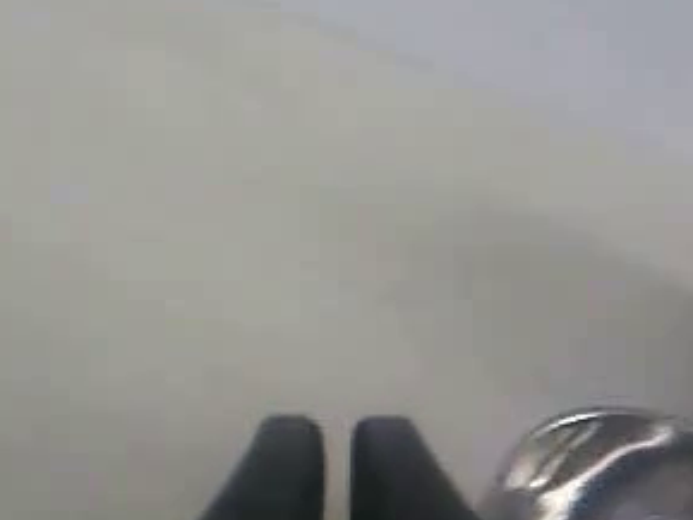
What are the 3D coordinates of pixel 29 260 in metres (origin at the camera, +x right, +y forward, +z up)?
(-0.115, 0.431, 0.000)

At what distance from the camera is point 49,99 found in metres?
0.520

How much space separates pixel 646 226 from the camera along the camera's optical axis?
0.619 metres

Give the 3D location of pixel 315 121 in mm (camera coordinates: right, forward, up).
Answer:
(-16, 588, 70)

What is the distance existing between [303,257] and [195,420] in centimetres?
11.4

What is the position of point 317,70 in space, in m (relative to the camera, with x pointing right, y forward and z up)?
(-0.016, 0.633, 0.102)

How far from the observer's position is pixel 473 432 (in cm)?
44.0

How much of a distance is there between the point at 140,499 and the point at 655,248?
33.8 centimetres

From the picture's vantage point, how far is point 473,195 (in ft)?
1.907

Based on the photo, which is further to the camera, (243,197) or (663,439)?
(243,197)

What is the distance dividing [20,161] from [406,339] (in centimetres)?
17.1

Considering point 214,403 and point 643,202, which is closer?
point 214,403

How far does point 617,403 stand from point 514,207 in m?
0.135

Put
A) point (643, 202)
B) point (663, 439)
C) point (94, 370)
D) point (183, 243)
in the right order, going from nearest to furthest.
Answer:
point (663, 439), point (94, 370), point (183, 243), point (643, 202)

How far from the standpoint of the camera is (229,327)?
43.9 centimetres

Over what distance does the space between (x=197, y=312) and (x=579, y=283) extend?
19.8 centimetres

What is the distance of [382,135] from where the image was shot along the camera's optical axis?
0.598 metres

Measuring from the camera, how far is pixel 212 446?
38.8cm

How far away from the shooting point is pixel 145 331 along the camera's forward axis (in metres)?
0.421

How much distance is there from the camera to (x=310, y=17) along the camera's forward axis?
662 millimetres

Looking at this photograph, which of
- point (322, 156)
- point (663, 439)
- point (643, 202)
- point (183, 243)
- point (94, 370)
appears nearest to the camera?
point (663, 439)

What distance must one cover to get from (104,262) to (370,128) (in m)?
0.199

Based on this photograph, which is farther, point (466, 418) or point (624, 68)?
point (624, 68)
